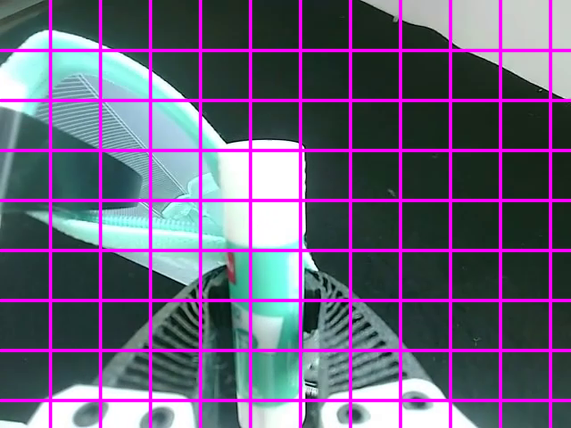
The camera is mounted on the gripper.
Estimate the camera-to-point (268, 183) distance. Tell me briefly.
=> Approximately 4.0 in.
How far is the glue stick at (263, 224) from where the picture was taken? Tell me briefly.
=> About 4.1 in from the camera.
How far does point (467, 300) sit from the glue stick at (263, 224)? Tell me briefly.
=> Straight line: 9.7 in.
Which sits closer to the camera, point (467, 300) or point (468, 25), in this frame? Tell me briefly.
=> The nearer one is point (467, 300).
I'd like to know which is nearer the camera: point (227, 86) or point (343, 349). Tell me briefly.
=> Point (343, 349), it seems.
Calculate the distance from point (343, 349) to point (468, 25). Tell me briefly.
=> My estimate is 17.4 in.
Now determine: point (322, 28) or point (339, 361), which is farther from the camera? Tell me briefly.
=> Point (322, 28) is further.
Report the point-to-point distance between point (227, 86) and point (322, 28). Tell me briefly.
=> Straight line: 4.9 in.
